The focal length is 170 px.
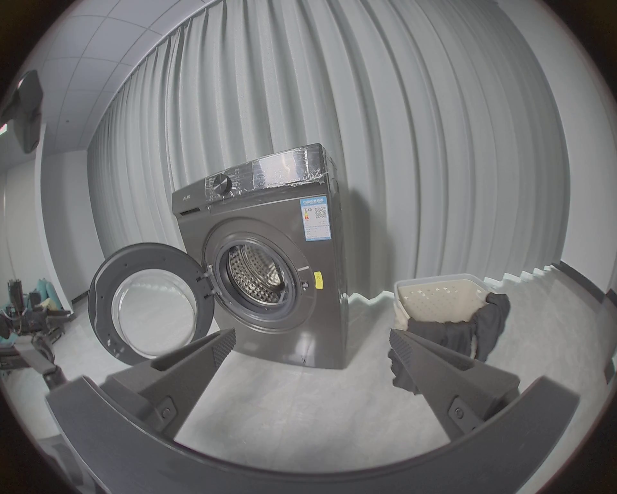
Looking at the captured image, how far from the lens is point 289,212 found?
0.422 metres

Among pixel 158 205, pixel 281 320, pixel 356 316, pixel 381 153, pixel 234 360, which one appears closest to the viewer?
pixel 281 320

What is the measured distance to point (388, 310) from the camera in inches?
36.50

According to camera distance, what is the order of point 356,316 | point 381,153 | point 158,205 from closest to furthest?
1. point 381,153
2. point 356,316
3. point 158,205

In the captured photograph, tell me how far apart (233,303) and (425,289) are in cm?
77.1

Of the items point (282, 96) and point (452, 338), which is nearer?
point (452, 338)

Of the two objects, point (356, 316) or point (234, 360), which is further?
point (356, 316)

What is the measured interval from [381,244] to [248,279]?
75.2 cm

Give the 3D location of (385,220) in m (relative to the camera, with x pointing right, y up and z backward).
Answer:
(0.450, 0.155, -0.928)

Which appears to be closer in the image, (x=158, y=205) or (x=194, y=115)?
(x=194, y=115)

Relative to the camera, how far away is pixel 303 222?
0.423 m

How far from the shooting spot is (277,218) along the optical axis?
1.428 feet

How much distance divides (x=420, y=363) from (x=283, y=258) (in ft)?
1.442

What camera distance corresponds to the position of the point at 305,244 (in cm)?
44.3

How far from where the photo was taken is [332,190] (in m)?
0.439

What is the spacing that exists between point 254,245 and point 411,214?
80.4 cm

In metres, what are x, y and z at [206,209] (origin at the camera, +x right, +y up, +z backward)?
(-0.332, 0.120, -0.483)

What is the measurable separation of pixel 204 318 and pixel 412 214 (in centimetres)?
108.9

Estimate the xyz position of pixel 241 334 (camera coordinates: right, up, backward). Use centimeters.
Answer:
(-30.0, -39.2, -66.3)

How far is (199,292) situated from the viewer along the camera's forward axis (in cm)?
53.9

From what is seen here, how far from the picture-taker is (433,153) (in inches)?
27.28

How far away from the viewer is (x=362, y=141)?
747 mm

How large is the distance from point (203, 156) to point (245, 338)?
114.3 cm
